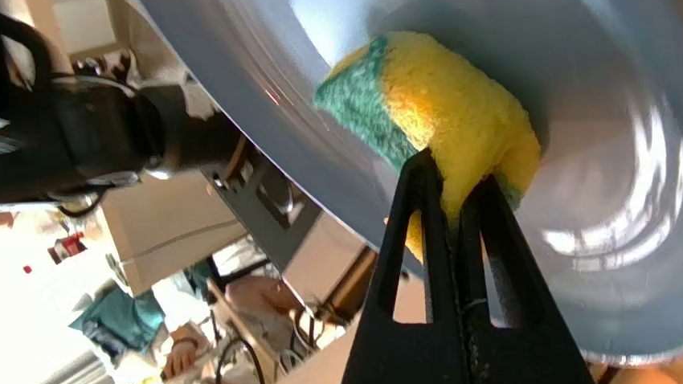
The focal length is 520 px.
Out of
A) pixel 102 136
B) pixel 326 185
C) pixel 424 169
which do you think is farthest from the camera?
pixel 102 136

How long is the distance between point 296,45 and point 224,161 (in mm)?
328

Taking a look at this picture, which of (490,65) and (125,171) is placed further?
(125,171)

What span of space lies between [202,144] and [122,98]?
75mm

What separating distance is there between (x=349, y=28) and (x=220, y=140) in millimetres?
345

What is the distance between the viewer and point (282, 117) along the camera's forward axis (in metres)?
0.249

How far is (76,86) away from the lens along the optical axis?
42.1cm

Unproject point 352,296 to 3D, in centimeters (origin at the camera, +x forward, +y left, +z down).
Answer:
(47.9, -1.1, 9.6)

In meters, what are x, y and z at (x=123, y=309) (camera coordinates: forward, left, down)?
(3.955, 1.575, 0.855)

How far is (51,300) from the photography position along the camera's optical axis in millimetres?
3933

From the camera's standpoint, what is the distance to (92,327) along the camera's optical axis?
3.969 metres

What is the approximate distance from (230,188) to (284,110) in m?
0.327

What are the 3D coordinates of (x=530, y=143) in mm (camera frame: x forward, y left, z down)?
(132, -50, -13)

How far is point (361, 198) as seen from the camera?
25.6cm

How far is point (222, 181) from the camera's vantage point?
55.3cm

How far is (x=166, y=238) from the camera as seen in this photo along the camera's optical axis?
63.17 inches

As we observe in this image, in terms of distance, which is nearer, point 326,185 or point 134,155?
point 326,185

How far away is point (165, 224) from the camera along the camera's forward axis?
160.7 cm

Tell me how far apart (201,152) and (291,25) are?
311 millimetres

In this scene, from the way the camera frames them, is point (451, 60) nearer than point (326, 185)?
Yes

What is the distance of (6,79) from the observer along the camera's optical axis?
0.546 feet

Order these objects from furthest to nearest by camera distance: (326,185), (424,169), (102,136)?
(102,136), (326,185), (424,169)

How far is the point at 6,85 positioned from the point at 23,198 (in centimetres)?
25.6
